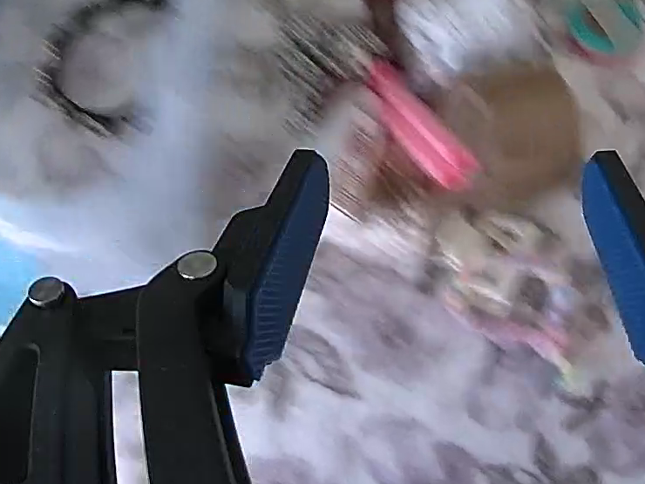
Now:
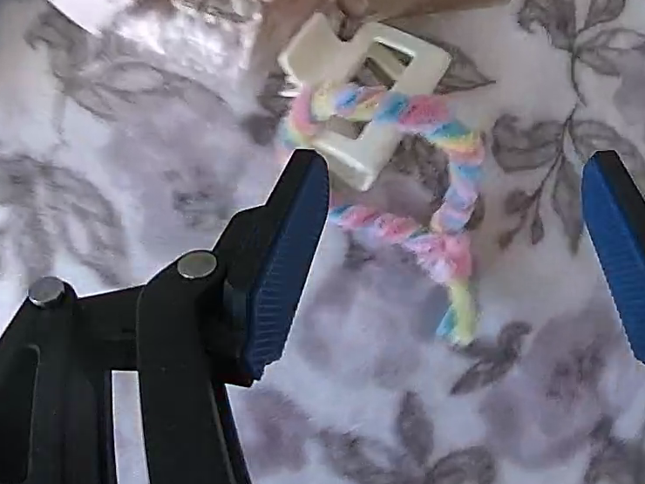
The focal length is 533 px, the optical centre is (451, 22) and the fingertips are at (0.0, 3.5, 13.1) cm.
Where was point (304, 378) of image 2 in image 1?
[473, 432]
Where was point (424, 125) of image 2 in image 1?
[533, 269]
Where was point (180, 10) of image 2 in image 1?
[376, 223]
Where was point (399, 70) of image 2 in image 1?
[510, 243]
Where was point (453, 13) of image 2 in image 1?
[535, 197]
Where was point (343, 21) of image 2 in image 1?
[470, 214]
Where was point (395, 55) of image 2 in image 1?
[506, 234]
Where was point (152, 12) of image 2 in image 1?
[358, 226]
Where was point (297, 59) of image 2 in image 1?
[446, 240]
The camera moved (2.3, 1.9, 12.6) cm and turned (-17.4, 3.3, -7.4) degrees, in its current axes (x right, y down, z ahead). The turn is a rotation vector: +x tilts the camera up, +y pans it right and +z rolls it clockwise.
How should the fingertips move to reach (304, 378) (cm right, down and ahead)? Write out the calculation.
Match in image 1: (473, 432)
Lens distortion: too large to triangulate
Estimated depth ≈ 14.3 cm
Right of the camera ≈ -4.9 cm
Down from the camera ≈ 11.8 cm
From the fingertips = (right, down, depth) - fingertips = (-4.9, 11.8, 14.3) - (0.0, 3.5, 13.1) = (-4.9, 8.3, 1.2) cm
Would the fingertips close on that exact spot? no
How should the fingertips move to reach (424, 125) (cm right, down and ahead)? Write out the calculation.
Match in image 1: (533, 269)
Lens distortion: too large to triangulate
Estimated depth ≈ 14.3 cm
Right of the camera = (x - centre x) × depth / focal length = (424 - 451) × 14.3 / 533 = -0.7 cm
Down from the camera = (y - centre y) × depth / focal length = (125 - 22) × 14.3 / 533 = 2.8 cm
From the fingertips = (right, down, depth) - fingertips = (-0.7, 2.8, 14.3) - (0.0, 3.5, 13.1) = (-0.7, -0.7, 1.2) cm
Would the fingertips close on that exact spot? maybe
